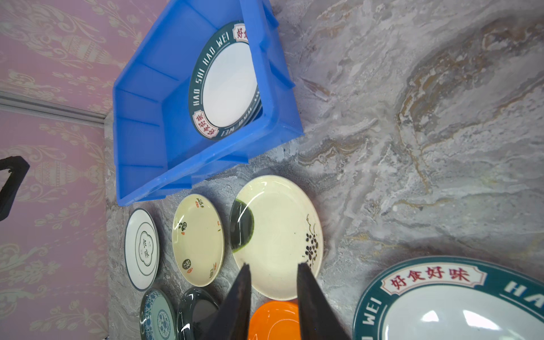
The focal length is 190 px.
**If one arm comes in from the left edge of the photo and another from the right, which arm is nearer to the lettered plate @ (448, 298), left or right?**
Right

**Hit the blue plastic bin @ (165, 157) sideways toward the nearest side edge of the frame. Which way is that, left or right?**
Left

